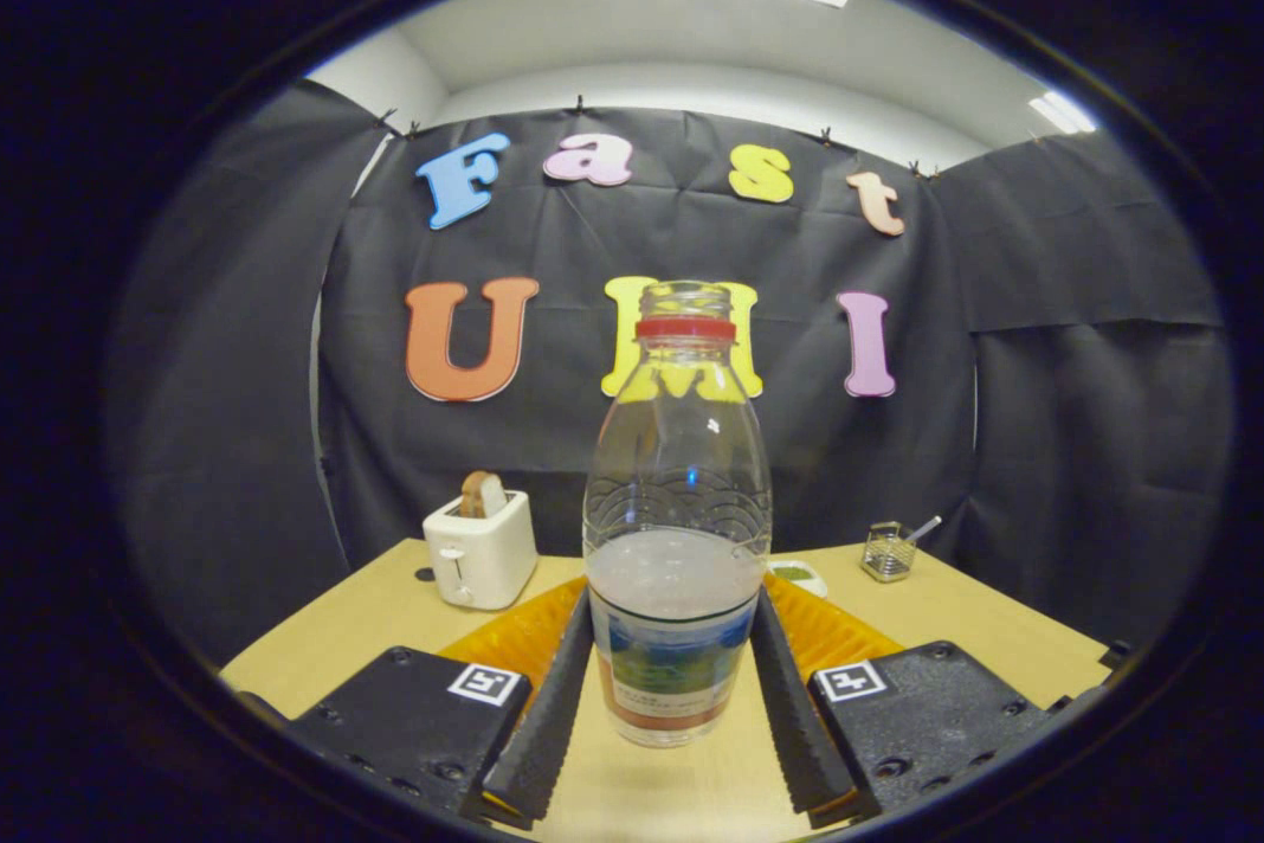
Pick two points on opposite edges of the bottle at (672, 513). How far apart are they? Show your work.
Physical size ≈ 5.5 cm
Opposite edges: (582, 513), (771, 513)
Apparent size = 771 - 582 = 189 px
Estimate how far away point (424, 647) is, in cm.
36.1
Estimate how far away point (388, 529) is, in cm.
70.4
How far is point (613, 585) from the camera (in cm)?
10.3
